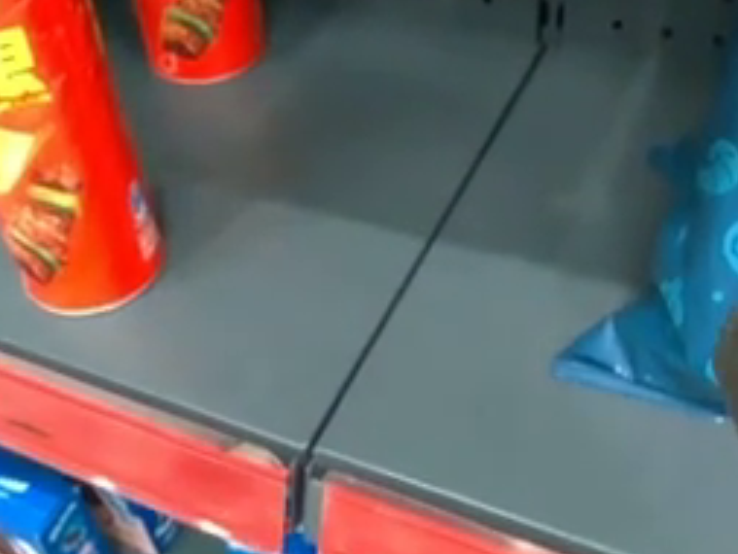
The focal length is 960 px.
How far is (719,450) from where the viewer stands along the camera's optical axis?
1.113 feet

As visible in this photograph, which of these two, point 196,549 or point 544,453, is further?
point 196,549

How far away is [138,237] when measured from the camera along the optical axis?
0.401 meters

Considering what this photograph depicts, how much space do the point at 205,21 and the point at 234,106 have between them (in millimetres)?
44

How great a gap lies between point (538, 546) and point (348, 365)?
0.103 m

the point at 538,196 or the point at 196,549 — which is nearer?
the point at 538,196

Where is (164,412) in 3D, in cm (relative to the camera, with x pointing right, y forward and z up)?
(-7.9, 36.5, -5.3)

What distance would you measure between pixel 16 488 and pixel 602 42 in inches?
19.28

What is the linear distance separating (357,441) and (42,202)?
151 mm

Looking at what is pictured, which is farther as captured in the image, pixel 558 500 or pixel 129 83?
pixel 129 83

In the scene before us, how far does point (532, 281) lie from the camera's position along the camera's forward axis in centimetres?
40.3

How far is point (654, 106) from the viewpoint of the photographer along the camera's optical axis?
476 millimetres

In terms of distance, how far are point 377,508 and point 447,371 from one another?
65mm

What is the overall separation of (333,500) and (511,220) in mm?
156

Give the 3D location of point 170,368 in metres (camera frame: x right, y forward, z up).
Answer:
(-0.081, 0.385, -0.038)

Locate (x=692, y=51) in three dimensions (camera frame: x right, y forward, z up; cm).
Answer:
(15.8, 49.6, 11.0)

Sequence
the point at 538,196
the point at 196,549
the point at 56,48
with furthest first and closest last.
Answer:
the point at 196,549 → the point at 538,196 → the point at 56,48

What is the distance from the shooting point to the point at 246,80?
0.520 m

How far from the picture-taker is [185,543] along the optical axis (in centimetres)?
76.1

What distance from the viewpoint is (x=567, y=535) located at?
319 millimetres

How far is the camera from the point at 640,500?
327mm

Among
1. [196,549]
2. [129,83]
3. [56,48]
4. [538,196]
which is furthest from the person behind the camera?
[196,549]

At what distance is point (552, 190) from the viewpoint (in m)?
0.441
